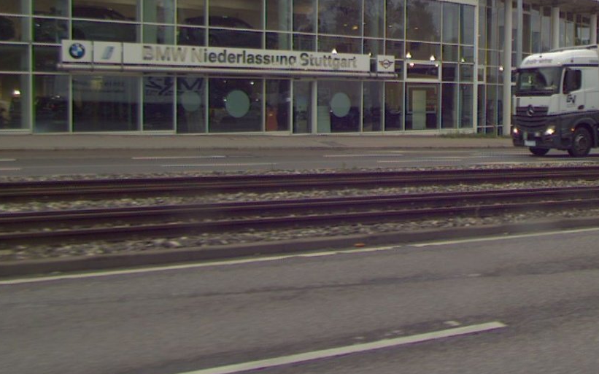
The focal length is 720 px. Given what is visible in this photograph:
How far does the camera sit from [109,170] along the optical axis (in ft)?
46.6

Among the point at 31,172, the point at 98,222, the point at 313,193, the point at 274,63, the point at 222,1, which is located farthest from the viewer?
the point at 222,1

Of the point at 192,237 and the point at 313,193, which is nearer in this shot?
the point at 192,237

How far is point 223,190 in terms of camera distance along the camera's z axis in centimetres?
1175

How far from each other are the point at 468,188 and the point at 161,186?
504 cm

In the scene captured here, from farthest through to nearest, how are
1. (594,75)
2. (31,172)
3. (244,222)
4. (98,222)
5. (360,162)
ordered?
(594,75) → (360,162) → (31,172) → (244,222) → (98,222)

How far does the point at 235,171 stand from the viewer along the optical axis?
14368 millimetres

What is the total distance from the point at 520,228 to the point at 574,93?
17.0m

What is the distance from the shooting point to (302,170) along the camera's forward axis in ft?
48.7

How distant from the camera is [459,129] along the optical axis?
34.8 m

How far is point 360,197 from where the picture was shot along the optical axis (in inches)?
428

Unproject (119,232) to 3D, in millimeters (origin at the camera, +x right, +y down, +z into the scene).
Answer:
(-1963, 466, 8456)

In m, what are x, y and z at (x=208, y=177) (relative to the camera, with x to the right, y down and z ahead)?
(-1.55, -0.18, 12.97)

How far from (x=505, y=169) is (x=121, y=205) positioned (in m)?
8.53

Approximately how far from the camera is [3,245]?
7.91 metres

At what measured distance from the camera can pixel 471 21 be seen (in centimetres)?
3806

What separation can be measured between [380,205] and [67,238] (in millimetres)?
3897

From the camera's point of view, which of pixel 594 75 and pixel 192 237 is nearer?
pixel 192 237

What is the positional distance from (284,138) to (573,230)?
18.6m

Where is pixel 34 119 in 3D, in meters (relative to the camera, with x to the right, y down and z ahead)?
(-9.50, -2.42, 27.71)

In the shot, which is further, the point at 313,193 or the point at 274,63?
the point at 274,63

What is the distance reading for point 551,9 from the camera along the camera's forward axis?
4373cm

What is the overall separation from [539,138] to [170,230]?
2005cm
